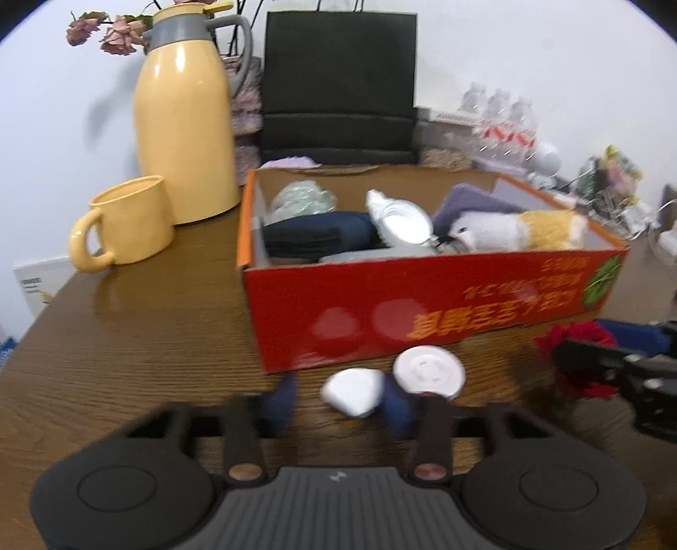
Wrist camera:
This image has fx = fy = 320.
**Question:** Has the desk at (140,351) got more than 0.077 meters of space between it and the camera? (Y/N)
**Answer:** Y.

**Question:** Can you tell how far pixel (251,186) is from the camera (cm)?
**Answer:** 24.6 centimeters.

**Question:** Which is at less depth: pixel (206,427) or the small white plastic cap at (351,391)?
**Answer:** Pixel (206,427).

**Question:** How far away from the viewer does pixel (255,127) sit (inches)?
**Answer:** 17.6 inches.

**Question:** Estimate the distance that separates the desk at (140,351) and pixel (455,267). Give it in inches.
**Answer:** 8.2 inches.

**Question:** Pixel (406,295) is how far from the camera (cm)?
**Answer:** 15.9 centimeters.

